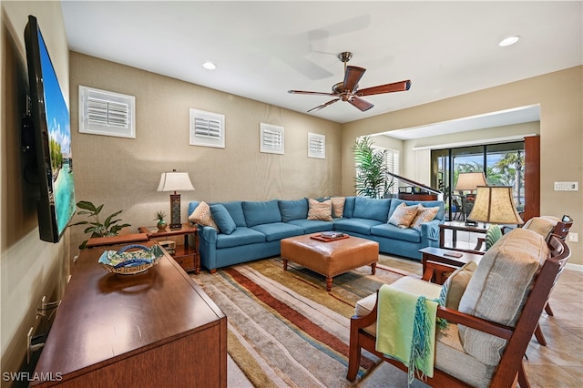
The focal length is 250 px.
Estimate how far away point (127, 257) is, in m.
1.410
